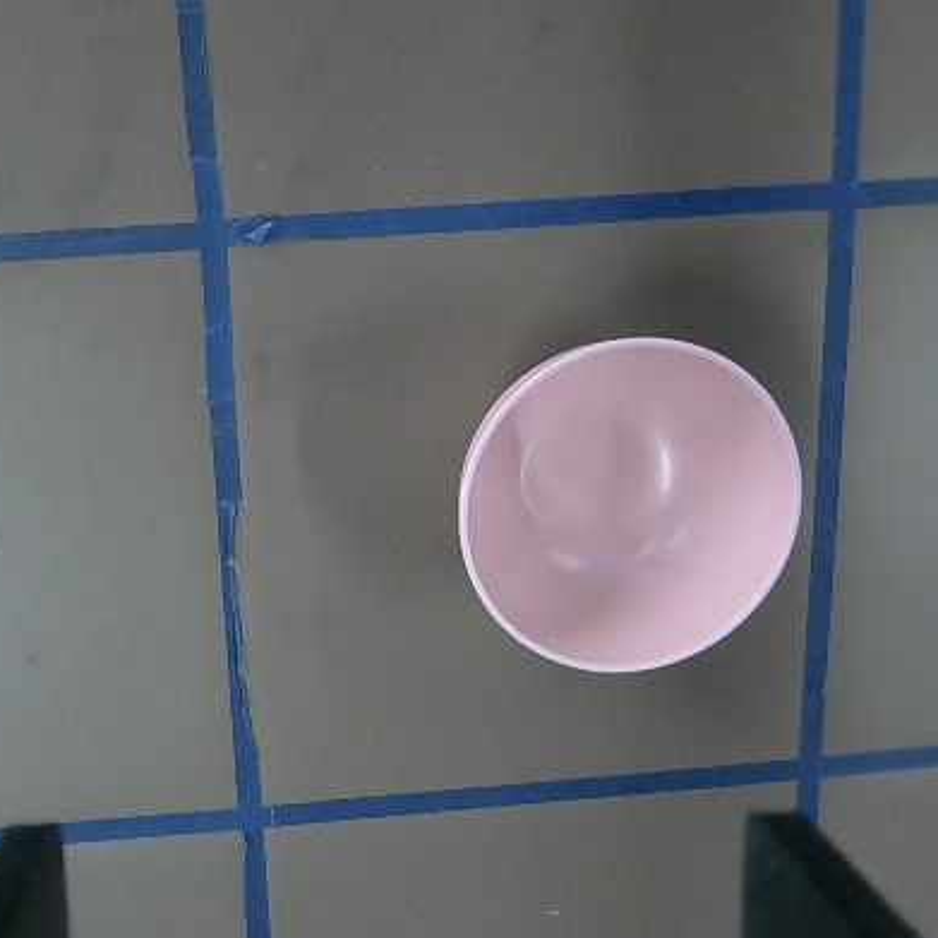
<question>Are my finger tips less than 14 cm off from the bowl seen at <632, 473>?</question>
<answer>No.</answer>
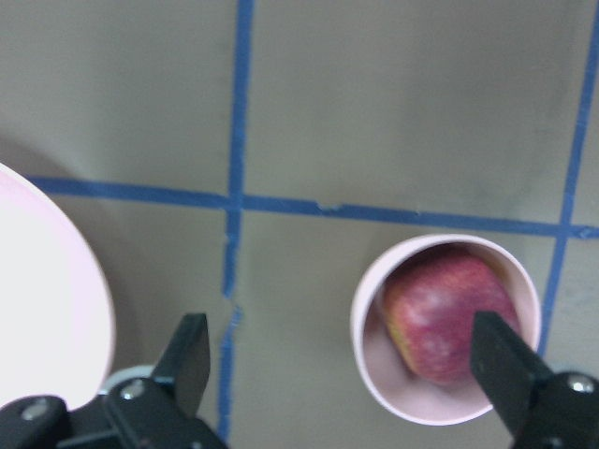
<question>Are my finger tips less than 10 cm off from the bowl seen at <418, 401>?</question>
<answer>No.</answer>
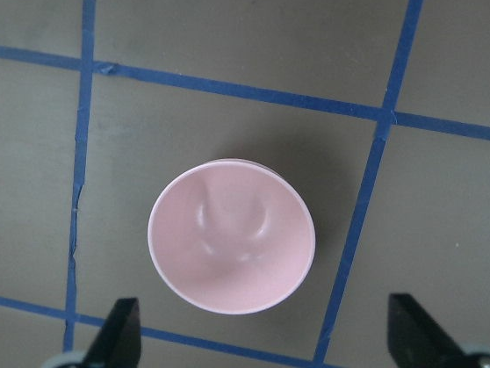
<question>Are my finger tips less than 24 cm off from the bowl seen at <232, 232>?</question>
<answer>Yes.</answer>
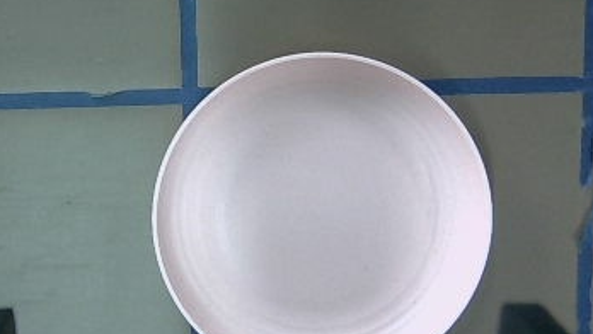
<question>Are my finger tips less than 10 cm off from the bowl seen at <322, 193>?</question>
<answer>No.</answer>
